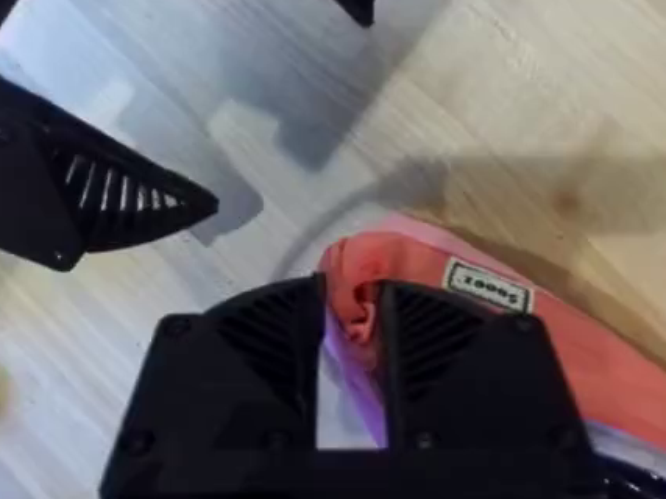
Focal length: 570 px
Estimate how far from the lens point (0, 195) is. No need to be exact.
Roughly 7 in.

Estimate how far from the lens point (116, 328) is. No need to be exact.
Roughly 12 in.

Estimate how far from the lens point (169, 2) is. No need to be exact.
Roughly 11 in.

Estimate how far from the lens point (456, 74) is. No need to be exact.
Roughly 10 in.

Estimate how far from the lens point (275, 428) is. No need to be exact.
Roughly 4 in.

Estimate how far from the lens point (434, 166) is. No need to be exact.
Roughly 11 in.

